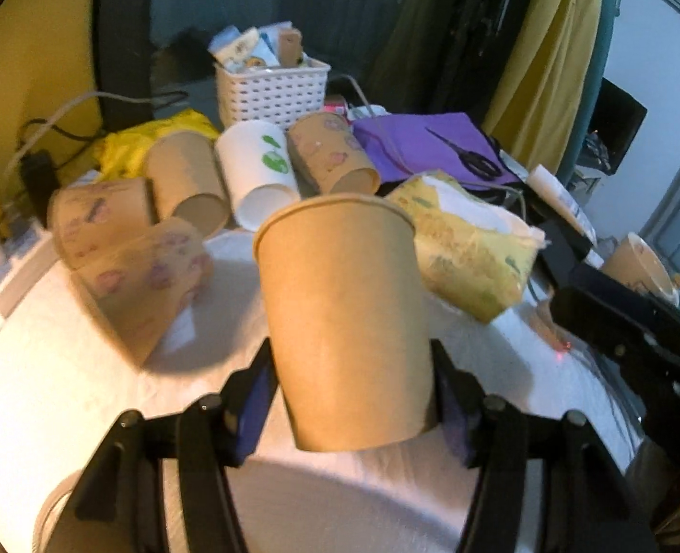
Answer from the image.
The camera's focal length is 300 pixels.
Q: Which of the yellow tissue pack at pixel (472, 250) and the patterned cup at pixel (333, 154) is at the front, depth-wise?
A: The yellow tissue pack
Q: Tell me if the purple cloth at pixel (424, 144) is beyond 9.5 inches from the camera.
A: Yes
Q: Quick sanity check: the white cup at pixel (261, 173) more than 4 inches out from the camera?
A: Yes
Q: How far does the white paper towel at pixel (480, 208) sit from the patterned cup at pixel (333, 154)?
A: ~5.1 inches
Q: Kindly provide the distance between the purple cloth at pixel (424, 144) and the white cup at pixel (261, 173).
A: ~8.3 inches
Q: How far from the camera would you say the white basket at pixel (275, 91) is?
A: ~9.0 inches
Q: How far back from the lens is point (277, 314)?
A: ~3.9 inches
